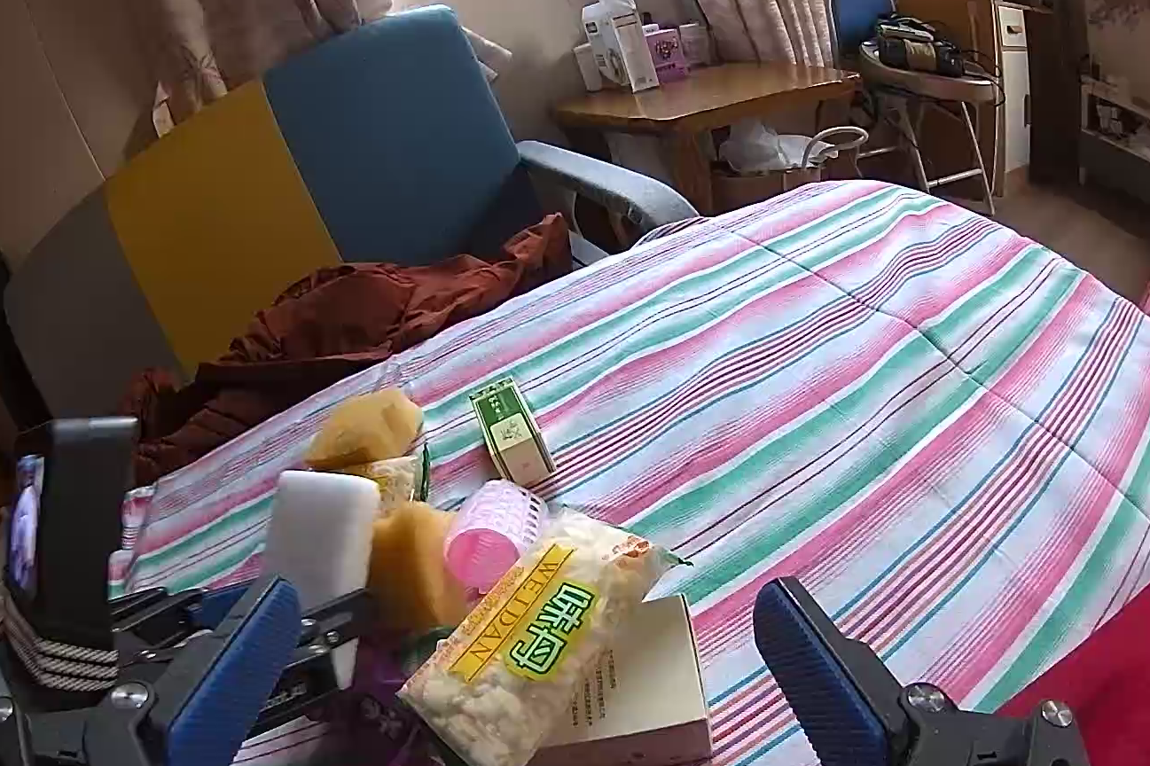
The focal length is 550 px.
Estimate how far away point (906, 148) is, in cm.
116.7
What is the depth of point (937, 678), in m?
0.15
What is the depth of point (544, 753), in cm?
15.6
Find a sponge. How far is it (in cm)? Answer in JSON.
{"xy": [378, 425], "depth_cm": 34.7}
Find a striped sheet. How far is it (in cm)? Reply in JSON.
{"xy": [865, 393], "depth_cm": 27.9}
